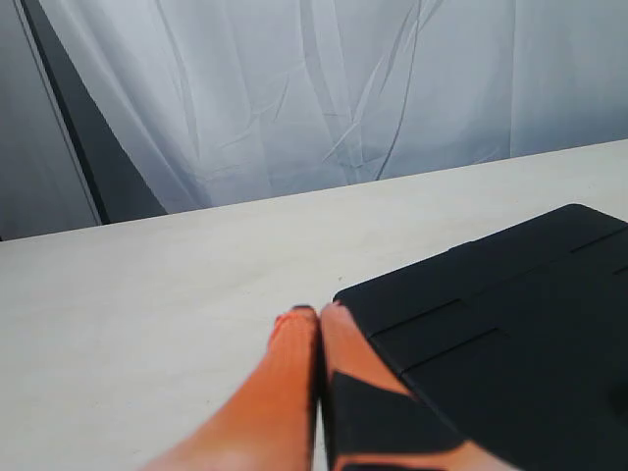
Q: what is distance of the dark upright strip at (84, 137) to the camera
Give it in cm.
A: About 73.5 cm.
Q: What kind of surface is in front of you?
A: It is a pale, light-coloured tabletop.
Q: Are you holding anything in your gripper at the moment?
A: No, nothing can be seen held between my gripper's fingers.
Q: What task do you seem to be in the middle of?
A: I can't tell for sure, but I may be about to work with the black, flat-topped object on the right.
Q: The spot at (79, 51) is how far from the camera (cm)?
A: Roughly 61.9 cm from the viewpoint.
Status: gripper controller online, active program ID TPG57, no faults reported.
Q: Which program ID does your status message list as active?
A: TPG57
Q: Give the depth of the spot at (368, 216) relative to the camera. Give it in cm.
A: The depth is 61.9 cm.
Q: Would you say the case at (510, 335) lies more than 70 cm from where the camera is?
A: No.
